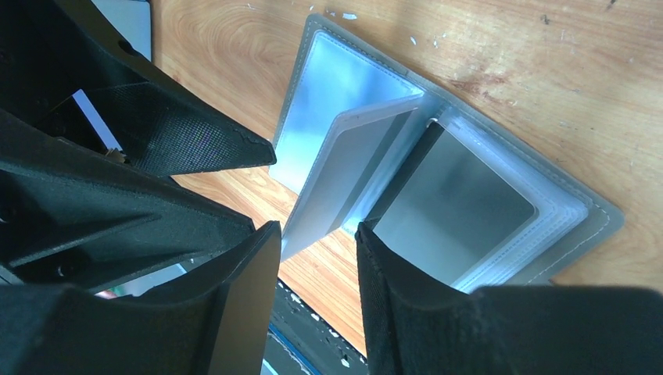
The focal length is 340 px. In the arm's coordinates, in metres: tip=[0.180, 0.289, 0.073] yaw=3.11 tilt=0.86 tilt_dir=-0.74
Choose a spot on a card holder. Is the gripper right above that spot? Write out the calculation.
Card holder: pixel (422, 171)
Where the gripper would land: (328, 223)
Error right in the picture ≈ 0.028 m
Error up in the picture ≈ 0.023 m
Picture right, in the arm's axes = (cos(yaw), sin(yaw)) = (cos(3.11), sin(3.11)) = (-1.000, 0.032)
Picture up, in the arm's axes = (-sin(yaw), cos(yaw)) = (-0.032, -1.000)
Move = error right · picture right + error up · picture up = 0.028 · (-1.000, 0.032) + 0.023 · (-0.032, -1.000) = (-0.029, -0.022) m
Target = tip + move = (0.180, 0.289) + (-0.029, -0.022) = (0.151, 0.267) m
Distance to move = √((-0.029)² + (-0.022)²) = 0.036 m
Lined up (within 0.02 m)? 0.036 ≥ 0.02, so no
